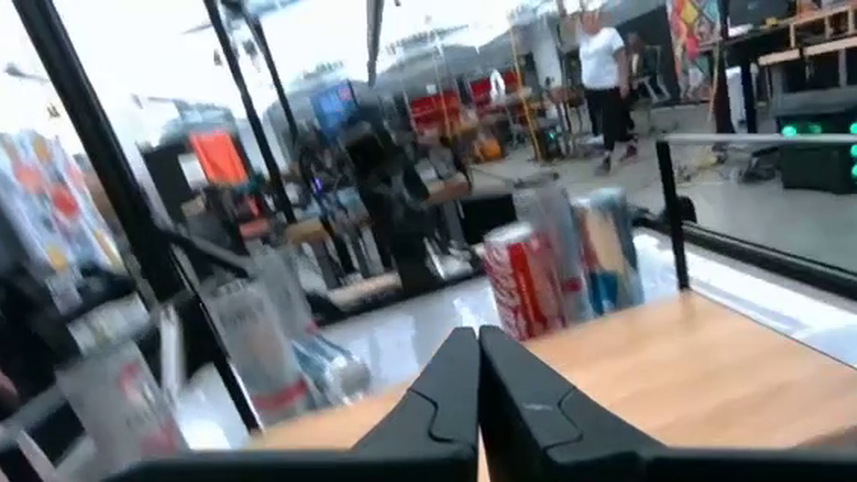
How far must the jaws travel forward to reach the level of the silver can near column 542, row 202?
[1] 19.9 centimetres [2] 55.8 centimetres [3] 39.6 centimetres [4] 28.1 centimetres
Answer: 3
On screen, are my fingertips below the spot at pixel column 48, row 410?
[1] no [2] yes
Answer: 1
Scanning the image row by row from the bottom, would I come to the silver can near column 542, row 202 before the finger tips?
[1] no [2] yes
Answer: 1
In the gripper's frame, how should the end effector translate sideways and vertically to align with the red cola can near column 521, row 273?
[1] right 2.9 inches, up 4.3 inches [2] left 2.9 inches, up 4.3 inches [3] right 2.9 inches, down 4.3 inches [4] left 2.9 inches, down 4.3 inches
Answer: 3
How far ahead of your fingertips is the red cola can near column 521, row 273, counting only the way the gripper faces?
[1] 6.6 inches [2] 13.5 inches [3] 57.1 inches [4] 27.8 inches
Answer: 2
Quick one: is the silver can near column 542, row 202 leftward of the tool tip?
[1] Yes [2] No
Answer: 2
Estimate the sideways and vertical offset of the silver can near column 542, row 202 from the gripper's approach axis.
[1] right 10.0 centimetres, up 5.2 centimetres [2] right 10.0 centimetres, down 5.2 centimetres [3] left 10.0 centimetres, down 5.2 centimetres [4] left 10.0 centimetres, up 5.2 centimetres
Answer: 2
